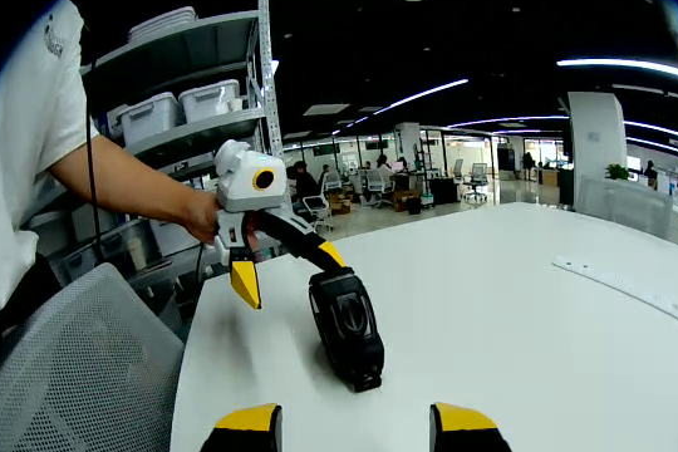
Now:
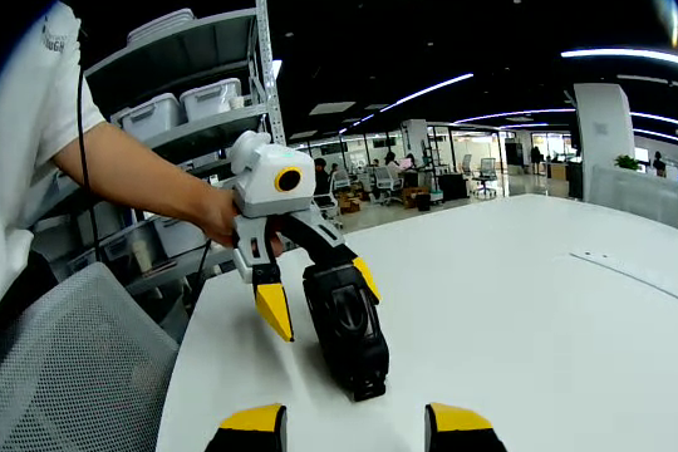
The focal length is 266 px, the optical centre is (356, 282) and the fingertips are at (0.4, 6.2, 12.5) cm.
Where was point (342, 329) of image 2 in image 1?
[345, 330]
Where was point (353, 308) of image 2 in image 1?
[355, 312]
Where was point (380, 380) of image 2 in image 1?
[377, 374]
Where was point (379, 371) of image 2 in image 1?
[376, 366]
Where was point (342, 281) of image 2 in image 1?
[345, 289]
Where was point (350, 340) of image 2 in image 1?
[353, 339]
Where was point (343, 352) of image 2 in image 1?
[346, 350]
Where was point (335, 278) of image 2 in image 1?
[339, 285]
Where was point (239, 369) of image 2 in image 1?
[246, 367]
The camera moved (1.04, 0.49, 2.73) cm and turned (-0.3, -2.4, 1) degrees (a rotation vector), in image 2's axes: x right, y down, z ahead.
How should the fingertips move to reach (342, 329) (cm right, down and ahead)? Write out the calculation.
Match in image 1: (345, 330)
Lens distortion: small
Without the rotation = (345, 330) rotated by (0.3, 2.4, -1) degrees = (357, 329)
Parallax in x = 357 - 342 = 15 px
Pixels from centre = 357 - 356 = 1 px
Depth = (focal length * move right - pixels from centre * move ahead) / parallax = (266 * 1.04 - 1 * 2.73) / 15 = (276.64 - 2.73) / 15 = 273.91 / 15 = 18.3 cm
Right of the camera = (x - centre x) * depth / focal length = (342 - 356) * 18.3 / 266 = -1.0 cm
Down from the camera = (y - centre y) * depth / focal length = (329 - 282) * 18.3 / 266 = 3.2 cm
From the fingertips = (right, down, depth) - fingertips = (-1.0, 3.2, 18.3) - (0.4, 6.2, 12.5) = (-1.4, -3.0, 5.8) cm
Between the fingers? no
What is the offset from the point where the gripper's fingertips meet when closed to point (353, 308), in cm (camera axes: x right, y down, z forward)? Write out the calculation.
Match in image 1: (355, 312)
Lens distortion: small
Without the rotation = (355, 312) rotated by (0.3, 2.4, -1) degrees = (367, 311)
Parallax in x = 367 - 353 = 14 px
Pixels from centre = 367 - 356 = 11 px
Depth = (focal length * move right - pixels from centre * move ahead) / parallax = (266 * 1.04 - 11 * 2.73) / 14 = (276.64 - 30.03) / 14 = 246.61 / 14 = 17.6 cm
Right of the camera = (x - centre x) * depth / focal length = (353 - 356) * 17.6 / 266 = -0.2 cm
Down from the camera = (y - centre y) * depth / focal length = (308 - 282) * 17.6 / 266 = 1.7 cm
From the fingertips = (right, down, depth) - fingertips = (-0.2, 1.7, 17.6) - (0.4, 6.2, 12.5) = (-0.6, -4.5, 5.1) cm
Between the fingers? no
